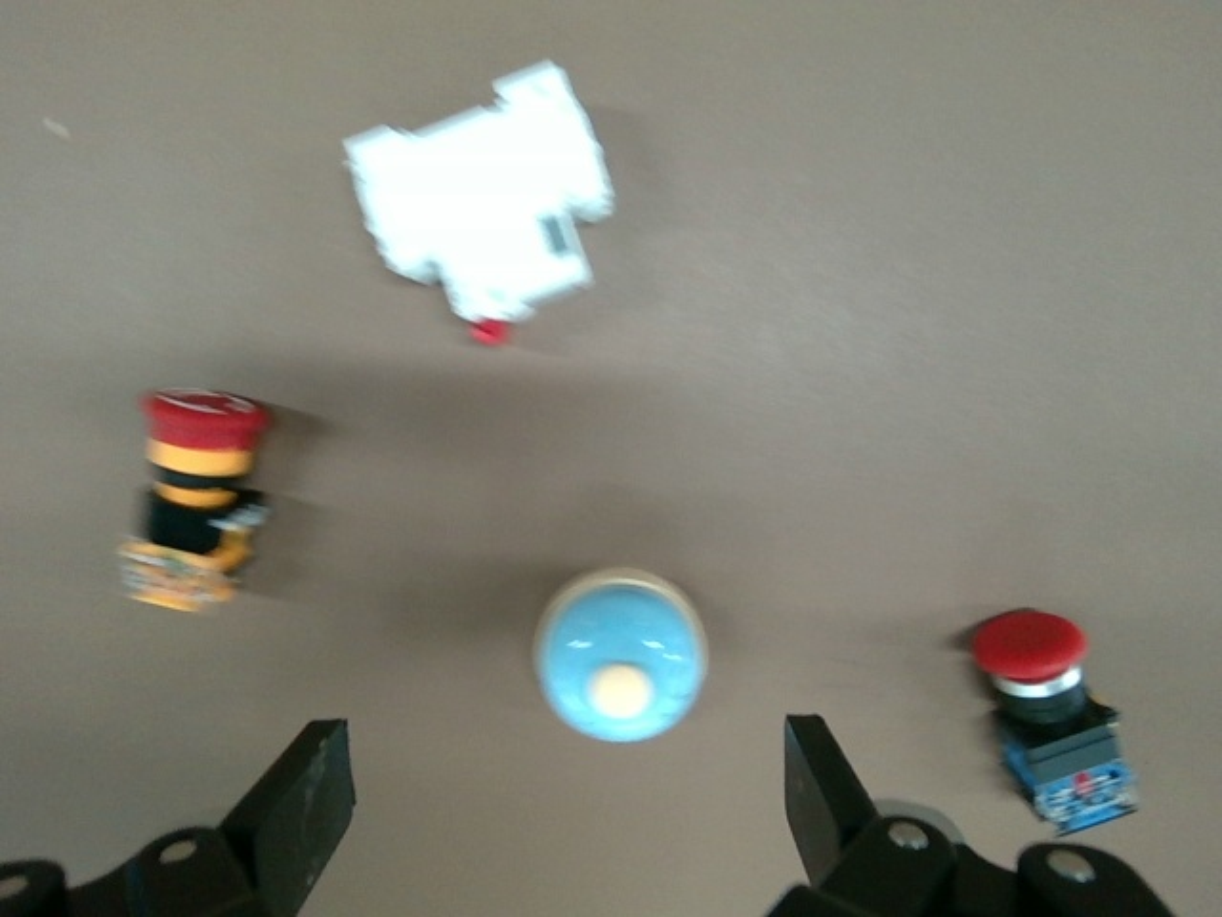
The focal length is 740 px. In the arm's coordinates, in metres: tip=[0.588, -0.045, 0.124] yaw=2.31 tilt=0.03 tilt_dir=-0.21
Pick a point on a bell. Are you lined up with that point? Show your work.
Bell: pixel (619, 652)
Going straight down, the gripper lands at: (592, 569)
Offset right in the image ≈ 0.011 m
Offset up in the image ≈ -0.022 m
Image right, in the arm's axes = (cos(yaw), sin(yaw)) = (cos(2.31), sin(2.31)) = (-0.674, 0.739)
Image up, in the arm's axes = (-sin(yaw), cos(yaw)) = (-0.739, -0.674)
Move = offset right · image right + offset up · image up = 0.011 · (-0.674, 0.739) + (-0.022) · (-0.739, -0.674) = (0.009, 0.023) m
Goal = tip + move = (0.588, -0.045) + (0.009, 0.023) = (0.597, -0.022) m
Length of the move = √(0.009² + 0.023²) = 0.025 m
Lined up (within 0.02 m)? 0.025 ≥ 0.02, so no
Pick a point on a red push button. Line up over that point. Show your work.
Red push button: pixel (1045, 719)
Going straight down, the gripper lands at: (592, 569)
Offset right in the image ≈ 0.171 m
Offset up in the image ≈ -0.053 m
Image right, in the arm's axes = (cos(yaw), sin(yaw)) = (cos(2.31), sin(2.31)) = (-0.674, 0.739)
Image up, in the arm's axes = (-sin(yaw), cos(yaw)) = (-0.739, -0.674)
Move = offset right · image right + offset up · image up = 0.171 · (-0.674, 0.739) + (-0.053) · (-0.739, -0.674) = (-0.076, 0.162) m
Goal = tip + move = (0.588, -0.045) + (-0.076, 0.162) = (0.512, 0.117) m
Length of the move = √((-0.076)² + 0.162²) = 0.179 m
Lined up to begin with (within 0.02 m)? 0.179 ≥ 0.02, so no
